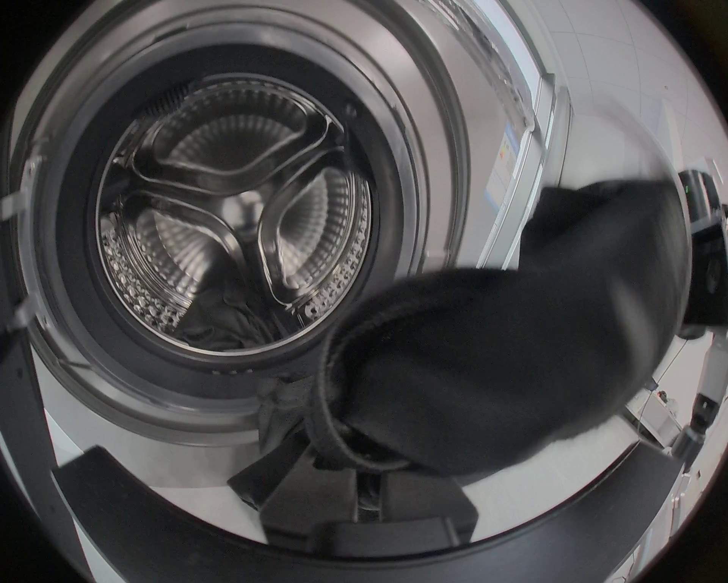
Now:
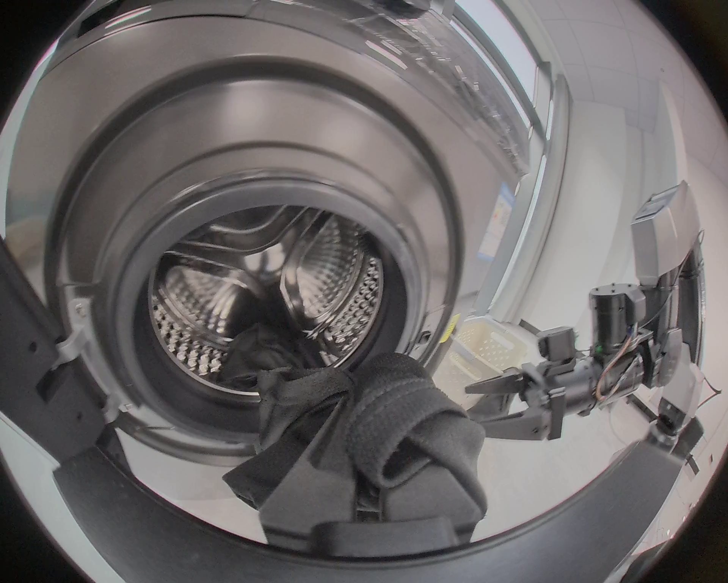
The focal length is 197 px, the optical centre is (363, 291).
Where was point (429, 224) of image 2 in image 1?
[430, 128]
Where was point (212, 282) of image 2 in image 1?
[184, 233]
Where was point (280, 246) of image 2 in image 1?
[261, 196]
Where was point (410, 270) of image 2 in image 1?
[408, 175]
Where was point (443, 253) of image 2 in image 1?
[446, 173]
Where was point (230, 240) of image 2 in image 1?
[208, 182]
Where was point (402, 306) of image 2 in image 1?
[396, 233]
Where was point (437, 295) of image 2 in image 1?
[439, 230]
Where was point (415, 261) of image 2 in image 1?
[414, 167]
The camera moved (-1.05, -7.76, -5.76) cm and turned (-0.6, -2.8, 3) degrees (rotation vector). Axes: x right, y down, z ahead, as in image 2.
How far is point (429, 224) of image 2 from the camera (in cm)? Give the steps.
In image 1: (430, 128)
Lens distortion: too large to triangulate
Estimated depth ≈ 18.8 cm
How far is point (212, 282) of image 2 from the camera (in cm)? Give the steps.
In image 1: (184, 233)
Lens distortion: too large to triangulate
Estimated depth ≈ 35.4 cm
